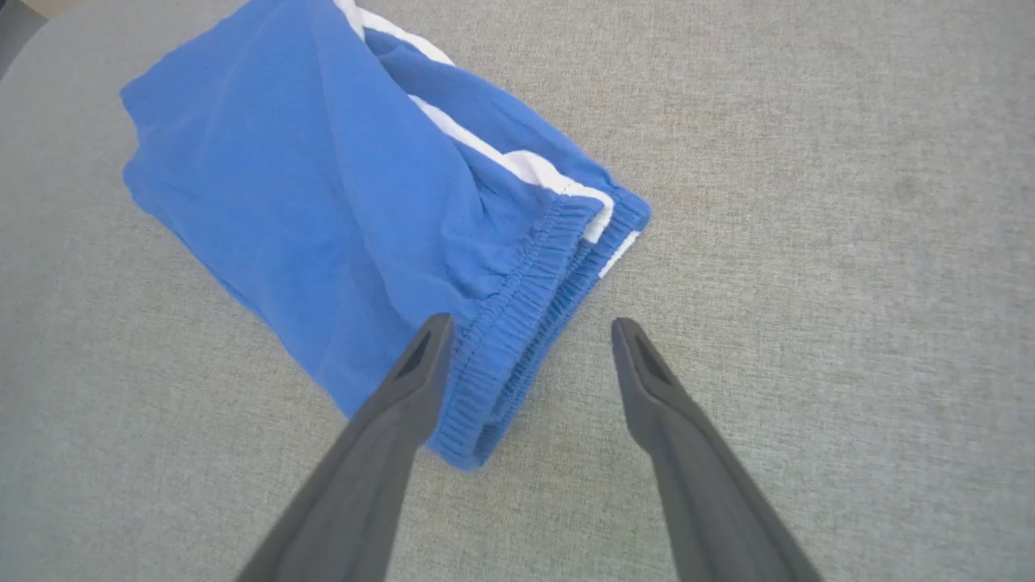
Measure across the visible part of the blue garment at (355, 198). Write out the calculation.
True size ~ 13.2 cm
Edge pixels: (269, 326), (448, 61)
Size in the image = sqrt((448 - 269)**2 + (326 - 61)**2) = 320 px
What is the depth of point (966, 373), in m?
0.127
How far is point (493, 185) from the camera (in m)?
0.153
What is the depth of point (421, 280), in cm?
13.2
